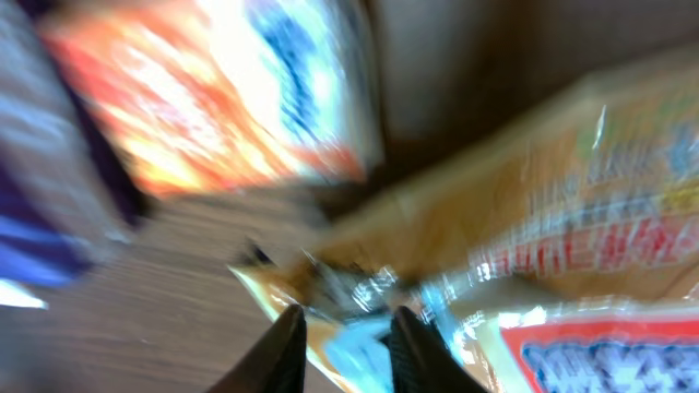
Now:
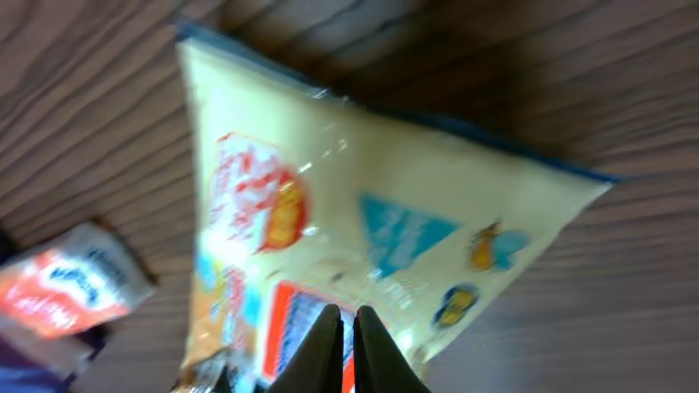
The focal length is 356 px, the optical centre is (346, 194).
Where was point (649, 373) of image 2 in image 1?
out of view
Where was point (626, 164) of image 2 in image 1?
out of view
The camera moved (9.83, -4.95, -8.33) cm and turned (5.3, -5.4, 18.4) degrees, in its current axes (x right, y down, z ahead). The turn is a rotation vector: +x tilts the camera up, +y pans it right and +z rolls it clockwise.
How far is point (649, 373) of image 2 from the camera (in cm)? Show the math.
In image 1: out of view, so can't triangulate
Depth by eye ≈ 16.8 cm
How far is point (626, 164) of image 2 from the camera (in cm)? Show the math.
In image 1: out of view, so can't triangulate
Depth by eye ≈ 11.9 cm
